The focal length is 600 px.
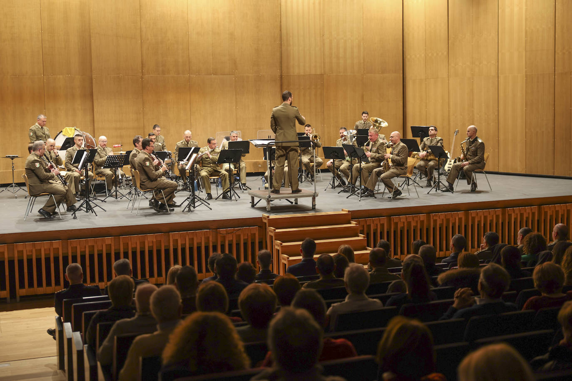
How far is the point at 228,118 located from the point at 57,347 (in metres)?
9.86

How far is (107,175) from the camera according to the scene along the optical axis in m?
10.8

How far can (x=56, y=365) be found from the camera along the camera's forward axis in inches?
190

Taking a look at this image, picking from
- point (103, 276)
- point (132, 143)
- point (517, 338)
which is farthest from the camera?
point (132, 143)

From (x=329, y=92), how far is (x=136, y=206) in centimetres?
678

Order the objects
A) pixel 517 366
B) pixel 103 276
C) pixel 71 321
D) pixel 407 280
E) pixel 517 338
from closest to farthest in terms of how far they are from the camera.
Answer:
1. pixel 517 366
2. pixel 517 338
3. pixel 407 280
4. pixel 71 321
5. pixel 103 276

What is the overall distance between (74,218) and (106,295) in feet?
12.0

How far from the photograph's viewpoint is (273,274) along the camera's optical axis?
5.18m

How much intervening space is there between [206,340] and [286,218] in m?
5.57

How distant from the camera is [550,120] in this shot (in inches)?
483

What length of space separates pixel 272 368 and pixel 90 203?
821cm

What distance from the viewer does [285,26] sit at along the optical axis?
14.1 metres

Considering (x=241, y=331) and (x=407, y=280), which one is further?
(x=407, y=280)

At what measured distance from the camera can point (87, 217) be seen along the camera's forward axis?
808 centimetres

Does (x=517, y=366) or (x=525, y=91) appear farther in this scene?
(x=525, y=91)

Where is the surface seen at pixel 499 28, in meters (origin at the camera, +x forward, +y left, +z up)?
(12.84, -4.59, 3.48)

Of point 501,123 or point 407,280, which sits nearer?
point 407,280

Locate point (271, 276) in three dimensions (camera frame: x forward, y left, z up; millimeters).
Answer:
(5145, 127, -743)

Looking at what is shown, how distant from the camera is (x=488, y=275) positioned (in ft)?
10.9

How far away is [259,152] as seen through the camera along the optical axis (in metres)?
14.4

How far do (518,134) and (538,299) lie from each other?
1022 centimetres

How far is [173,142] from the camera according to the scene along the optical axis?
13.6 m

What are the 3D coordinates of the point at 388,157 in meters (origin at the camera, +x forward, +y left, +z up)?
(9.66, -1.66, 0.53)
